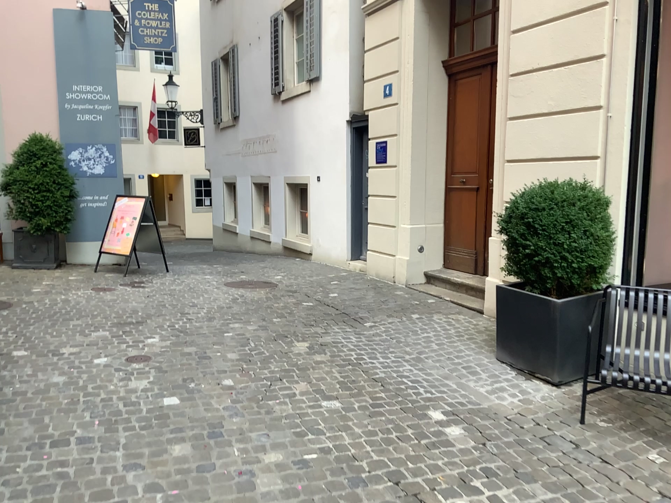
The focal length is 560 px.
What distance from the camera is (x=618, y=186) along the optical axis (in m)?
4.16

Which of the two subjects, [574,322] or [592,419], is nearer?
[592,419]

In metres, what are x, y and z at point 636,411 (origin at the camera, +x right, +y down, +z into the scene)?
(1.90, 0.99, 3.46)

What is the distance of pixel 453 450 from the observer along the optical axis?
2.91 m

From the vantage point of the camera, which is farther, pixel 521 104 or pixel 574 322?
pixel 521 104

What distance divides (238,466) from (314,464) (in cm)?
36

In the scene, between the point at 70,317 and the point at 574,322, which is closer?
the point at 574,322

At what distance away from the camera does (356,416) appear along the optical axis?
3203 mm

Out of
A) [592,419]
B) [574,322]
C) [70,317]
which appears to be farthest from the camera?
[70,317]

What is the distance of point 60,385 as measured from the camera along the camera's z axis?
10.9 feet

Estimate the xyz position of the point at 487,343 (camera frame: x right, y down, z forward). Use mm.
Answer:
(1331, 773, 4719)

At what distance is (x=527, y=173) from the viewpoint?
4.89 m

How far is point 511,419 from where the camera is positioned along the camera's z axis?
332 cm

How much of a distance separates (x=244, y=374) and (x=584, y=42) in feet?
11.7

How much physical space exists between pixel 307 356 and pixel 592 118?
2.85 m

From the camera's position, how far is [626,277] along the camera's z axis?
430 cm

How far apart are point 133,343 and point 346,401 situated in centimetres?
176

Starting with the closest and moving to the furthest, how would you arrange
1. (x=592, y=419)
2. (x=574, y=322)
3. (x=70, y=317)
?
(x=592, y=419)
(x=574, y=322)
(x=70, y=317)

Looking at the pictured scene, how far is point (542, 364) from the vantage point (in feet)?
13.0

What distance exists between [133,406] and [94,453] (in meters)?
0.52

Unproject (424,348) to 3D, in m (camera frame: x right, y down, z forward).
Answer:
(0.76, 0.78, 4.51)

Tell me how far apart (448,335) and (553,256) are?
136 cm

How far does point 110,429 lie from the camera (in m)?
2.86
